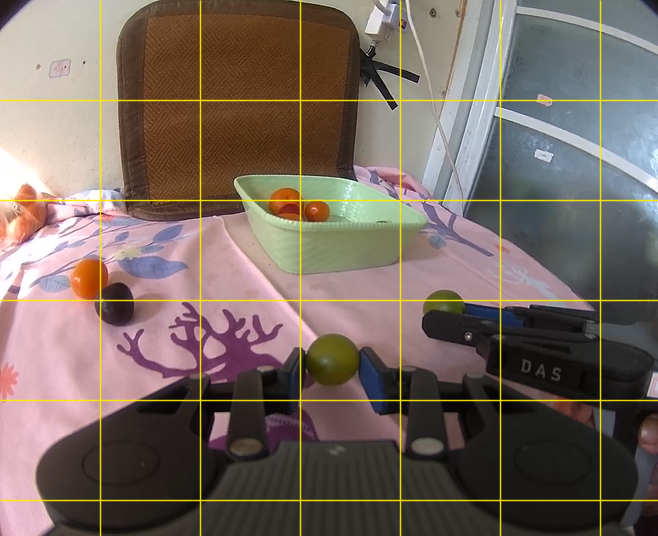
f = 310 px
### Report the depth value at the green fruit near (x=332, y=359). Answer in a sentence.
The picture puts the green fruit near (x=332, y=359) at a depth of 5.6 inches.

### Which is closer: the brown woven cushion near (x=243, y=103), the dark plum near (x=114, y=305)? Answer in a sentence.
Measured from the camera, the closer of the brown woven cushion near (x=243, y=103) and the dark plum near (x=114, y=305) is the dark plum.

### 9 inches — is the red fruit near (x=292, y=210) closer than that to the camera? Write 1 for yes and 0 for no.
0

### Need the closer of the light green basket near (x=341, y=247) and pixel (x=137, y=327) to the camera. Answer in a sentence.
Of the light green basket near (x=341, y=247) and pixel (x=137, y=327), the shallower in depth is pixel (x=137, y=327).

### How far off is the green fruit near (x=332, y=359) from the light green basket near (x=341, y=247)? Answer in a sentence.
The distance separating the light green basket near (x=341, y=247) and the green fruit near (x=332, y=359) is roughly 5.3 inches.

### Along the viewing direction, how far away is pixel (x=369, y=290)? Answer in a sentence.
The distance from the camera to pixel (x=369, y=290) comes out to 10.5 inches.

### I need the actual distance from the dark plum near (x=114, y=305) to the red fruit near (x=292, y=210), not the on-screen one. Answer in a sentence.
A straight line from the dark plum near (x=114, y=305) to the red fruit near (x=292, y=210) would be 8.4 inches long.

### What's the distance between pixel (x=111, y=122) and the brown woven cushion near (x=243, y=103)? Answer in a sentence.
Measured in 3D, the distance from pixel (x=111, y=122) to the brown woven cushion near (x=243, y=103) is 7.8 inches.

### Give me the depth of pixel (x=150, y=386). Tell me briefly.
The picture puts pixel (x=150, y=386) at a depth of 5.5 inches.

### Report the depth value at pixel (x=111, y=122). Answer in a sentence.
From the viewpoint of this photo, pixel (x=111, y=122) is 11.5 inches away.

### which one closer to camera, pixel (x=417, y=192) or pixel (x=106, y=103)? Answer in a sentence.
In the depth comparison of pixel (x=417, y=192) and pixel (x=106, y=103), the closer one is pixel (x=106, y=103).

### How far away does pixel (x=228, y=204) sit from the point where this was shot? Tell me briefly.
The picture puts pixel (x=228, y=204) at a depth of 15.0 inches.

